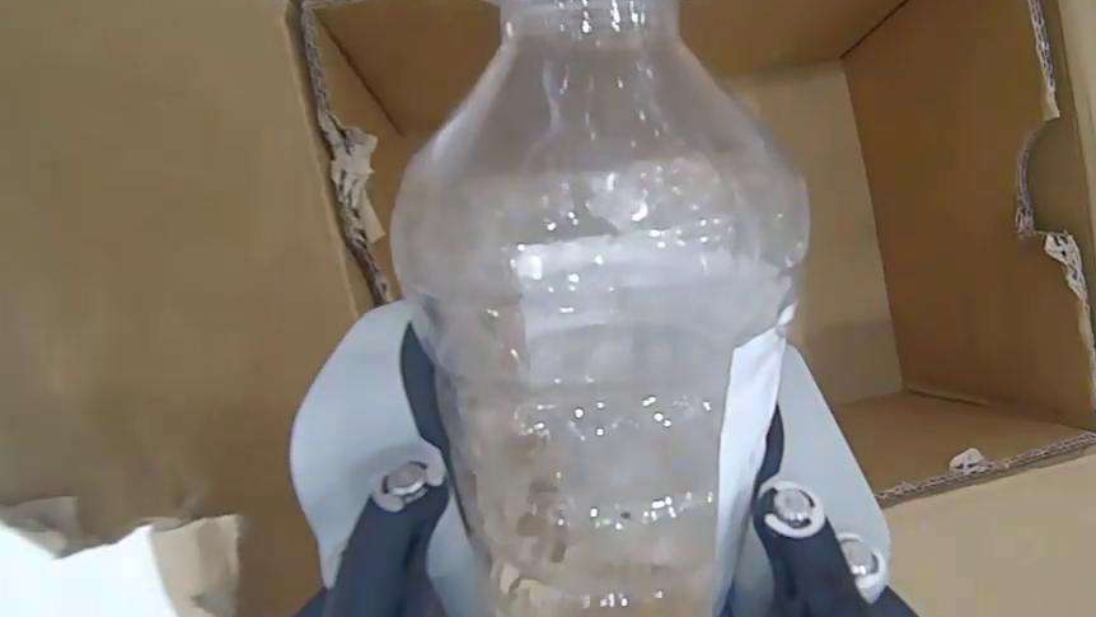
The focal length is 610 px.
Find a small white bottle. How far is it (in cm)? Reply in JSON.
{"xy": [599, 234], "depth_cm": 7.9}
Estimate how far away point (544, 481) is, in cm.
9.0
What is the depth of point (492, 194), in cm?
8.1
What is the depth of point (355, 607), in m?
0.07
